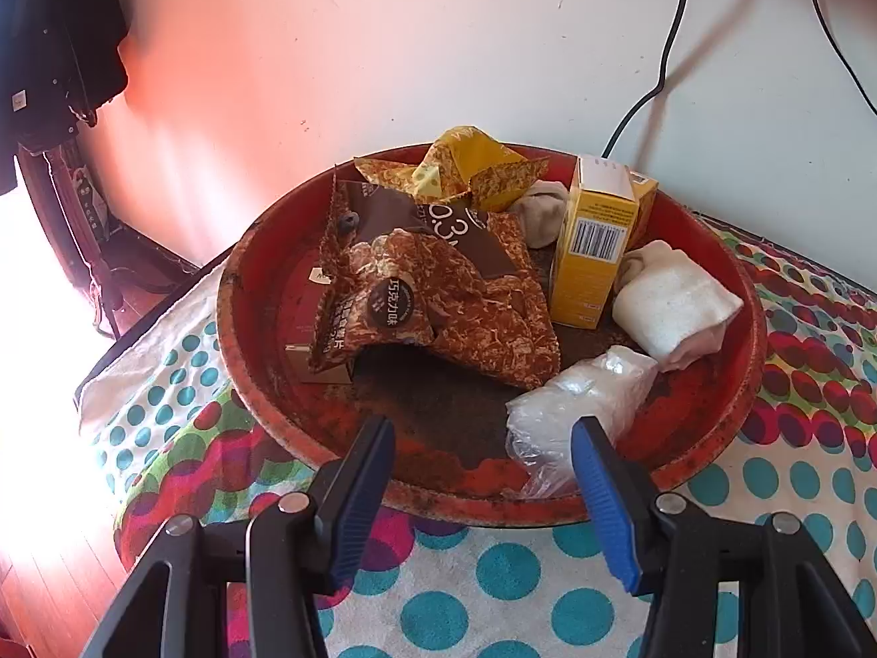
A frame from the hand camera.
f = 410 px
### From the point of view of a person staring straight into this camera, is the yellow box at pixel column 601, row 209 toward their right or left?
left

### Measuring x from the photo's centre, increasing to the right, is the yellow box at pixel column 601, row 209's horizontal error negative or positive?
positive

